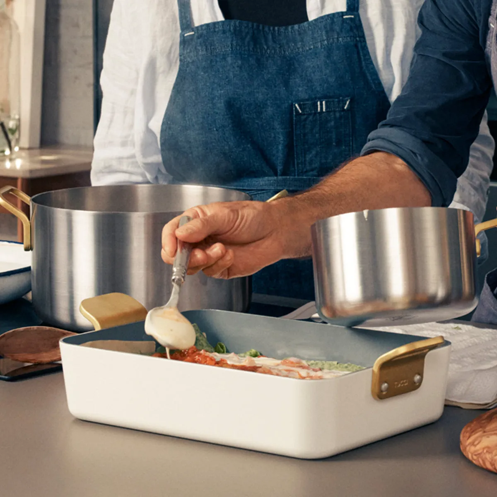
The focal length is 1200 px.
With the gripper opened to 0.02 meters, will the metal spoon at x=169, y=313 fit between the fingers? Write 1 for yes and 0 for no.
0
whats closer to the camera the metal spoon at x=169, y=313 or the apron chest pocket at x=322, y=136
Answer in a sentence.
The metal spoon at x=169, y=313 and the apron chest pocket at x=322, y=136 differ in depth, and the closer of them is the metal spoon.
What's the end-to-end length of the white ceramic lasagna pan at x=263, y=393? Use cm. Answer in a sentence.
The physical length of the white ceramic lasagna pan at x=263, y=393 comes to roughly 39.5 centimeters.
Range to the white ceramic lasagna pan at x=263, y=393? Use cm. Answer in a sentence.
The depth of the white ceramic lasagna pan at x=263, y=393 is 120.6 centimeters.
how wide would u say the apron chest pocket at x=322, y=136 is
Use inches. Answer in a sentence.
The apron chest pocket at x=322, y=136 is approximately 4.3 inches in width.
